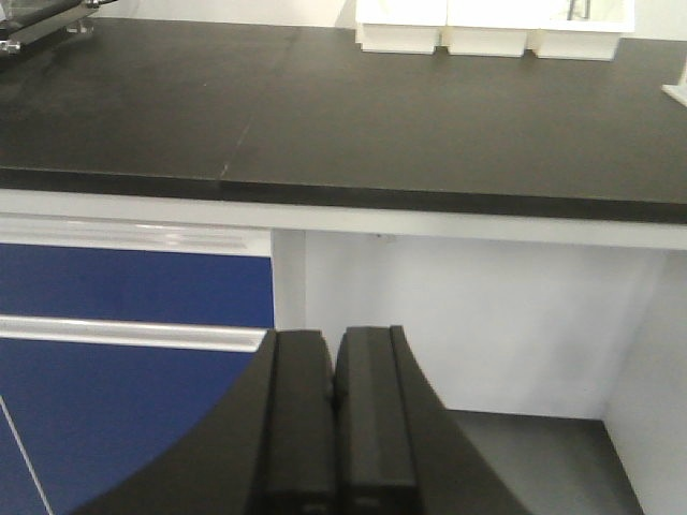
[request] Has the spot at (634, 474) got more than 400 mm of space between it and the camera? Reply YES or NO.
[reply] YES.
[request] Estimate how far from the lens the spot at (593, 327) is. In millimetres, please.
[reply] 1011 mm.
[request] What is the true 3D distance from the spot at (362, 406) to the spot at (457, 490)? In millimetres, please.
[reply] 22 mm.
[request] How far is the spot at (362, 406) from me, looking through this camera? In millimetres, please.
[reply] 87 mm.
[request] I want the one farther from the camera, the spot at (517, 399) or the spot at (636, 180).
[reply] The spot at (517, 399).
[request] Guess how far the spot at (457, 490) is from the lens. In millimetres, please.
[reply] 68 mm.
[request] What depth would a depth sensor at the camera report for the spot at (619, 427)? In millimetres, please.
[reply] 1033 mm.
